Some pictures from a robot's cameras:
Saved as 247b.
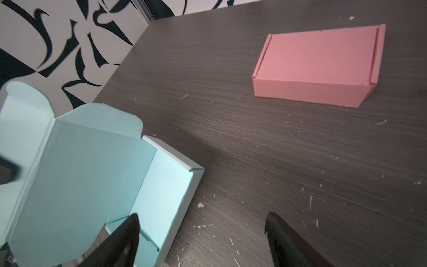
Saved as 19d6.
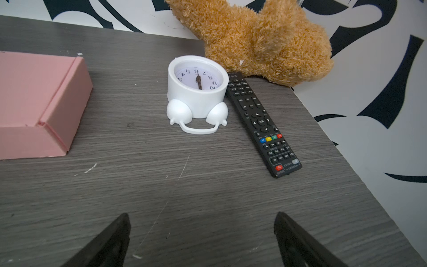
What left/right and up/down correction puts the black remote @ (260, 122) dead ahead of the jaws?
7.8cm to the right; 0.6cm up.
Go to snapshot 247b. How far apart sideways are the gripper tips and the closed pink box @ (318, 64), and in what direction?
16.3cm to the right.
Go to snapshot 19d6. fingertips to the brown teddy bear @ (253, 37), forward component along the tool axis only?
Approximately 20.7cm.
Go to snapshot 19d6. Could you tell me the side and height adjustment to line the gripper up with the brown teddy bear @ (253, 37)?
7.3cm to the right; 11.1cm up.
